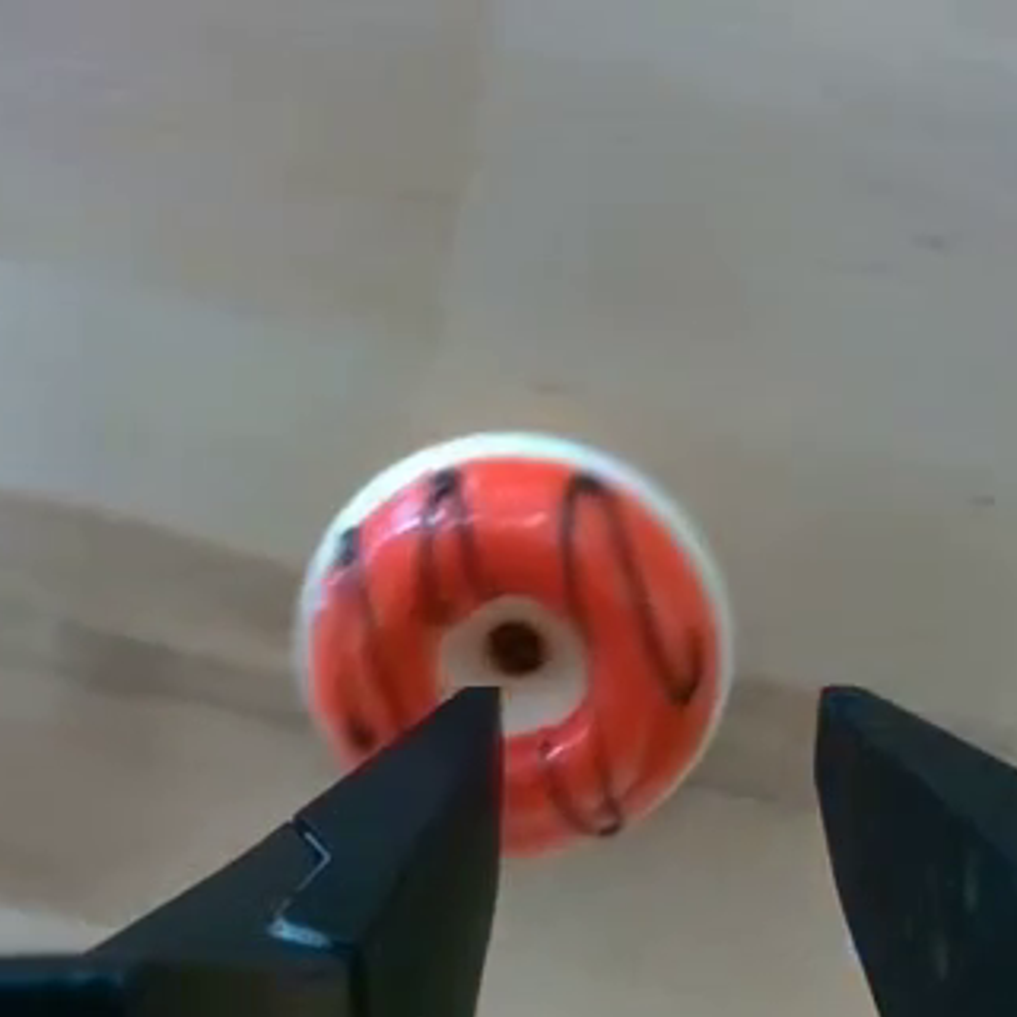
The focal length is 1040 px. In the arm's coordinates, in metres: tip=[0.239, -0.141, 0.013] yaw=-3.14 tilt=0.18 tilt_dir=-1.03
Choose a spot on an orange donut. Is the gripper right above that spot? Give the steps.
Orange donut: at (522, 637)
Spot straight below the gripper: (679, 711)
Error right in the image ≈ -0.020 m
Error up in the image ≈ 0.007 m
Image right, in the arm's axes = (cos(yaw), sin(yaw)) = (cos(-3.14), sin(-3.14)) = (-1.000, -0.002)
Image up, in the arm's axes = (-sin(yaw), cos(yaw)) = (0.002, -1.000)
Move = error right × image right + error up × image up = -0.020 × (-1.000, -0.002) + 0.007 × (0.002, -1.000) = (0.020, -0.007) m
Target = tip + move = (0.239, -0.141) + (0.020, -0.007) = (0.259, -0.148) m
Distance to move = √(0.020² + (-0.007)²) = 0.021 m
Lined up (within 0.02 m)? 0.021 ≥ 0.02, so no
